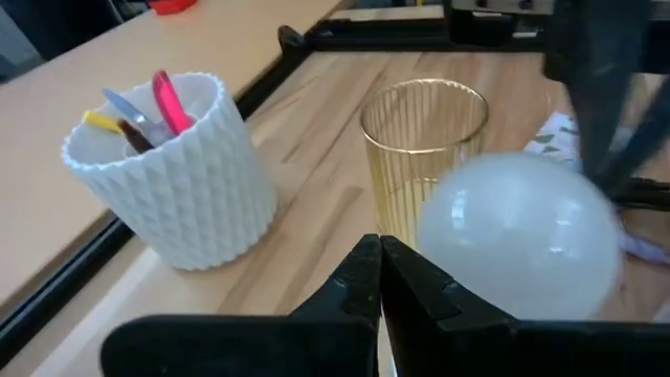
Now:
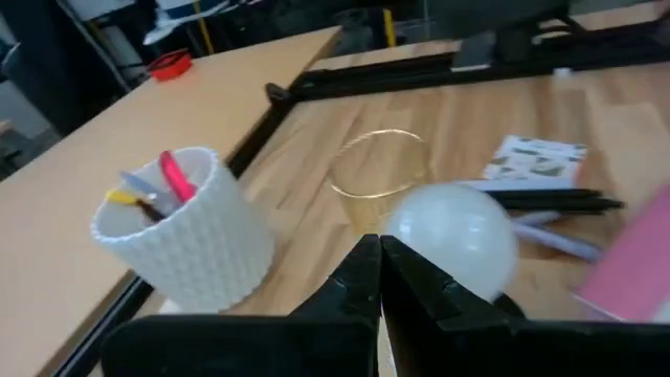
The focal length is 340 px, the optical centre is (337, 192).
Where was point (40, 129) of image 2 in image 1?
[24, 55]
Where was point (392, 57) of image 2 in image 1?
[421, 15]
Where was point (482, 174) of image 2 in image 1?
[521, 151]
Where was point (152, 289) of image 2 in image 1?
[131, 234]
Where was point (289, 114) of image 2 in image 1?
[302, 63]
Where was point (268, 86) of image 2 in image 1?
[282, 29]
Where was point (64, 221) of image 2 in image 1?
[38, 149]
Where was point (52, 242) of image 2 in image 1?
[23, 170]
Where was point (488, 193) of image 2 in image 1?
hidden
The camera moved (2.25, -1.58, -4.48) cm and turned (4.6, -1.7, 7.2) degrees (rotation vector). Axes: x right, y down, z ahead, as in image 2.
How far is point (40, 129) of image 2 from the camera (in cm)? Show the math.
Same point in image 1: (24, 55)
Lens distortion: small
Corrected for the turn = (24, 55) rotated by (-4.6, 1.7, -7.2) degrees = (37, 126)
Disparity in x = 37 − 40 = -3 px, too small to triangulate
Estimated depth ≈ 266.5 cm
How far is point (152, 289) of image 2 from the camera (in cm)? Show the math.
Same point in image 1: (131, 234)
Lens distortion: small
Corrected for the turn = (131, 234) rotated by (-4.6, 1.7, -7.2) degrees = (150, 286)
Disparity in y = 286 − 289 = -3 px, too small to triangulate
Estimated depth ≈ 37.4 cm
